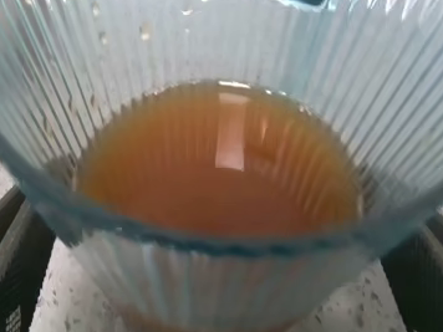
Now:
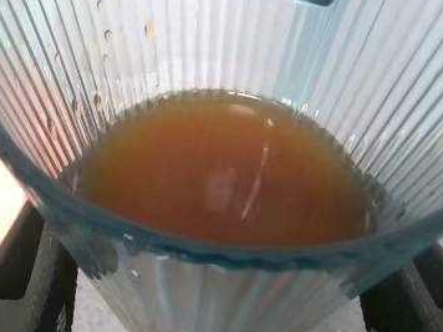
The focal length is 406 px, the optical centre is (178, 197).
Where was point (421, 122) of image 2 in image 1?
moved
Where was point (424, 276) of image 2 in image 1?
on the gripper
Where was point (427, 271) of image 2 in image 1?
on the gripper
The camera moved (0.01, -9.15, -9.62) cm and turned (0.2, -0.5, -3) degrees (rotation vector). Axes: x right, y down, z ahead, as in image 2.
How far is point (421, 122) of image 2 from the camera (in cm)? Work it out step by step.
Match in image 1: it moved, so can't triangulate
Estimated depth ≈ 9.6 cm
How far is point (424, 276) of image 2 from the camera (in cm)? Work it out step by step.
Match in image 1: it moves with the camera, so can't triangulate
Estimated depth ≈ 8.6 cm
